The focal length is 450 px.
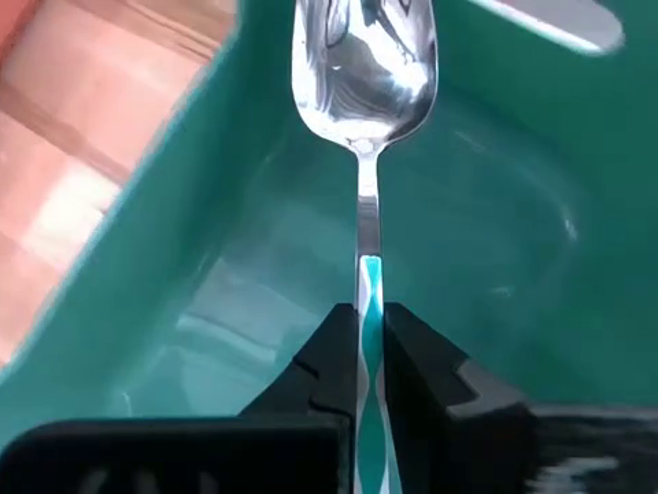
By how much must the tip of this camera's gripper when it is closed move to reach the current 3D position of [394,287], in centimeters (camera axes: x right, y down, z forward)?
(1.4, -0.4, 5.5)

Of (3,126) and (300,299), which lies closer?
(300,299)

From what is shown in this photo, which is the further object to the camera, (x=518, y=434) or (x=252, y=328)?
(x=252, y=328)

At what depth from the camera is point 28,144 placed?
0.193 meters

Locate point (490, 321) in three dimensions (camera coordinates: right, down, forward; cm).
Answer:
(5.7, 2.6, 15.7)

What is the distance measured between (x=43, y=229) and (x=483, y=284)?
18.0 centimetres

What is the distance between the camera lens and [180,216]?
0.492ft

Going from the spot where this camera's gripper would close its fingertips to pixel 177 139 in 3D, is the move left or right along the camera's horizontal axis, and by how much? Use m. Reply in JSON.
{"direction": "left", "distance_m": 0.055}

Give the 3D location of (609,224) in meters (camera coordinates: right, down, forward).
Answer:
(0.094, -0.008, 0.149)

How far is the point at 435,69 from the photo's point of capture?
111mm

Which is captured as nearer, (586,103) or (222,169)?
(586,103)

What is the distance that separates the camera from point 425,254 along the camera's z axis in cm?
16.4

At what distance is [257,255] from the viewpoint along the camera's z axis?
6.67 inches

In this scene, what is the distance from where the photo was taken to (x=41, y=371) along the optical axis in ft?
0.436

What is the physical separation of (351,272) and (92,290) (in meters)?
0.087

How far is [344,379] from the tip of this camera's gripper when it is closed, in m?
0.042

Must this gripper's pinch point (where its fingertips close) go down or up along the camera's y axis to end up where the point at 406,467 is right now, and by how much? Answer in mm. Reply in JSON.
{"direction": "down", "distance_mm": 18}

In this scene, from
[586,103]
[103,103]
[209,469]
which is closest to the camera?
[209,469]

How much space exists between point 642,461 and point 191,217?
0.143m

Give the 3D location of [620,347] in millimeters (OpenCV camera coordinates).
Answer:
(96, 33, 146)

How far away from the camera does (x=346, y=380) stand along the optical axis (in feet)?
0.222

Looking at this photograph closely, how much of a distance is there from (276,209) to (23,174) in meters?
0.116

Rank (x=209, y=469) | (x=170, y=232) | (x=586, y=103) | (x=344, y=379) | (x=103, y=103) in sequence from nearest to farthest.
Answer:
1. (x=209, y=469)
2. (x=344, y=379)
3. (x=586, y=103)
4. (x=170, y=232)
5. (x=103, y=103)

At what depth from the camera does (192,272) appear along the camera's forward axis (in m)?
0.168

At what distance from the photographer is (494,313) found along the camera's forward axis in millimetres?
157

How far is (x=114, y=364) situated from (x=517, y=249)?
0.152 m

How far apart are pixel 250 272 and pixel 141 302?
0.040 metres
